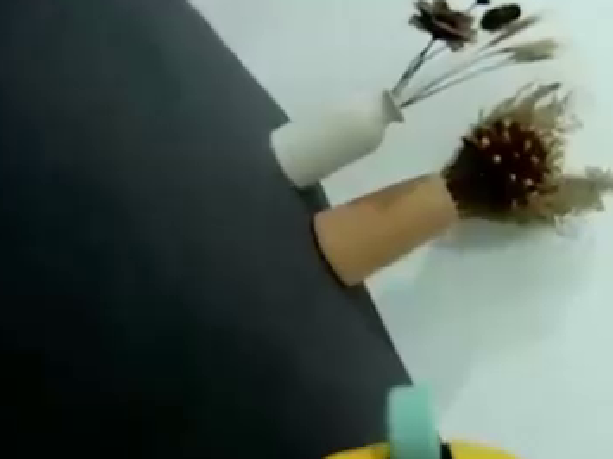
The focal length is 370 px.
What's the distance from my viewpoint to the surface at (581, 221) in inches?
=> 15.6 in.
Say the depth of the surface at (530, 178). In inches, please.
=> 11.7 in.
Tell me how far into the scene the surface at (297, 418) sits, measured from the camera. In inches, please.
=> 6.5 in.
